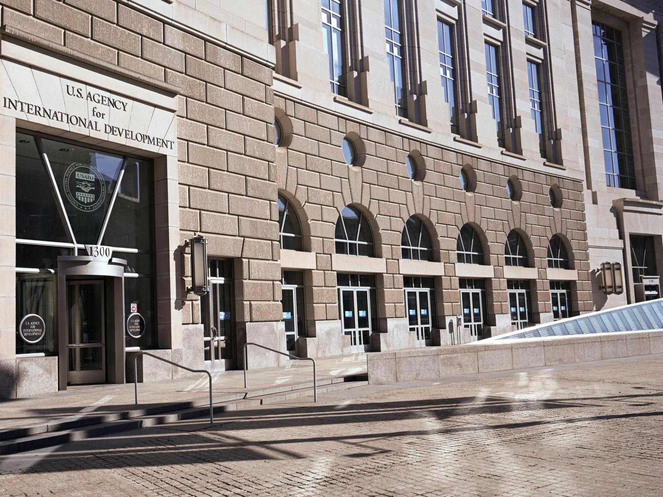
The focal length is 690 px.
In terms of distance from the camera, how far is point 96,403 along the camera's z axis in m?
12.6

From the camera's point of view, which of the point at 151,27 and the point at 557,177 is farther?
the point at 557,177

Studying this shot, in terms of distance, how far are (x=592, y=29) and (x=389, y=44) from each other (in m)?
22.3

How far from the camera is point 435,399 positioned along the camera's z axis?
44.7 ft

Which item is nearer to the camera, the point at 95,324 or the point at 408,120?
the point at 95,324

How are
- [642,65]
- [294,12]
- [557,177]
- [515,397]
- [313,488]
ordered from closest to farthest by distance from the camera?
[313,488] < [515,397] < [294,12] < [557,177] < [642,65]

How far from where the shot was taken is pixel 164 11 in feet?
60.6

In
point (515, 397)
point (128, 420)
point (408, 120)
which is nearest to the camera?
point (128, 420)

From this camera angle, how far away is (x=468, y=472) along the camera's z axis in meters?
7.36

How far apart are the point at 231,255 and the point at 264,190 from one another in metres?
2.50

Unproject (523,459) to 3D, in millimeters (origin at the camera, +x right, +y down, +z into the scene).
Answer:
(2176, 2394, 7886)

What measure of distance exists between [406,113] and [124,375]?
64.6 feet

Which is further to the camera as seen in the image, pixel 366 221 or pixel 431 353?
pixel 366 221

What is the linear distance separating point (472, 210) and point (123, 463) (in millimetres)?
27322

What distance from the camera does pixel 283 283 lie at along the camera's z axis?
24.1 meters

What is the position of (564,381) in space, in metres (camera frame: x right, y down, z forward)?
(5.57, 3.18, 16.72)

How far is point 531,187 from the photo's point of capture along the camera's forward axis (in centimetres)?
3803

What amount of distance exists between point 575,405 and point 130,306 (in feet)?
35.6

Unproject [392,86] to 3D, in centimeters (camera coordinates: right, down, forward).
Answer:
(266, -704, 3007)

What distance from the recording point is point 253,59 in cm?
2127

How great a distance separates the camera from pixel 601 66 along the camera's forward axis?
1862 inches

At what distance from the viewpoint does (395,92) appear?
103 ft

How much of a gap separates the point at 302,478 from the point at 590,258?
37838 millimetres
